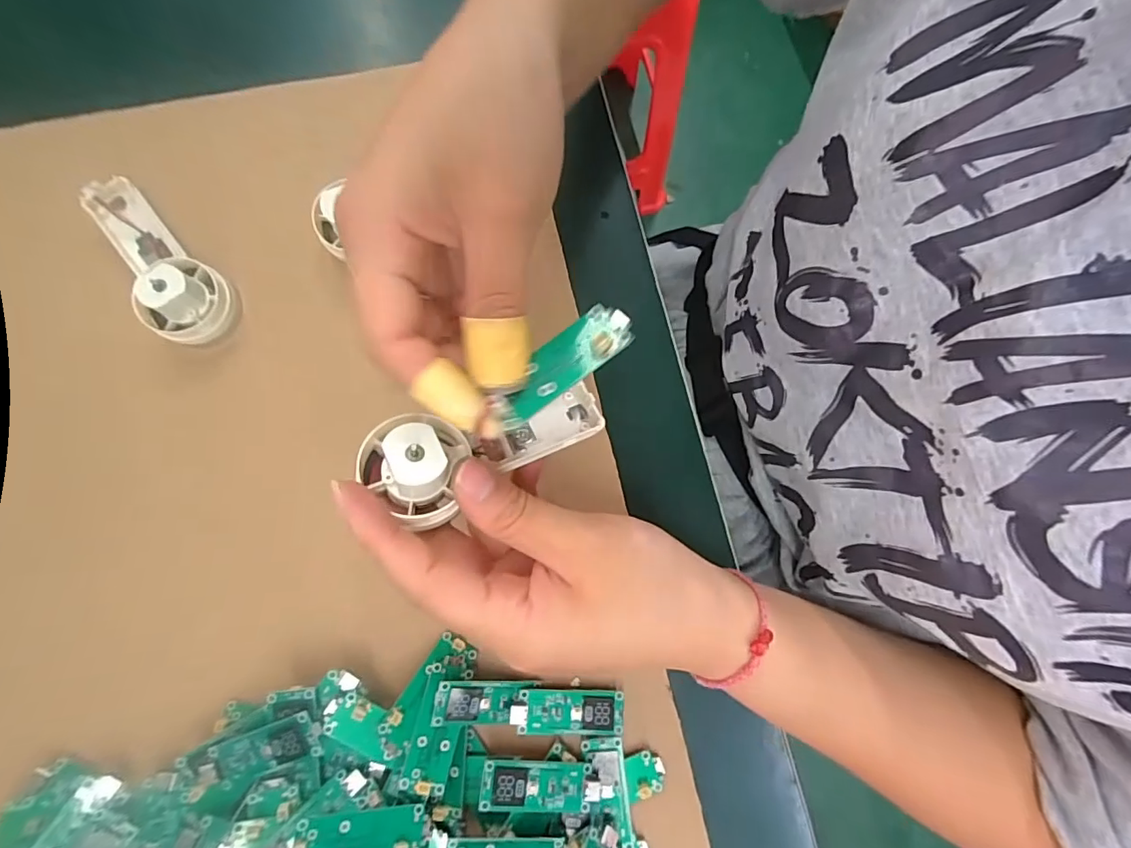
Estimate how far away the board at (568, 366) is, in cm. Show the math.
Endpoints: (505, 414), (630, 318)
True size ≈ 5.1 cm
Size in the image = √((630 − 505)² + (414 − 318)²) = 158 px
Focal length ≈ 510 px
Distance = focal length × true size ÷ size in the image = 510 × 5.1 ÷ 158 = 16.5 cm
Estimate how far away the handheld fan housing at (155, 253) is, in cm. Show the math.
Endpoints: (80, 190), (222, 337)
True size ≈ 9.8 cm
Size in the image = √((222 − 80)² + (337 − 190)²) = 204 px
Distance = focal length × true size ÷ size in the image = 510 × 9.8 ÷ 204 = 24.5 cm
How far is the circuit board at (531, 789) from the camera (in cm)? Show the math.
Endpoints: (480, 785), (585, 789)
True size ≈ 4.5 cm
Size in the image = √((585 − 480)² + (789 − 785)²) = 105 px
Distance = focal length × true size ÷ size in the image = 510 × 4.5 ÷ 105 = 21.9 cm
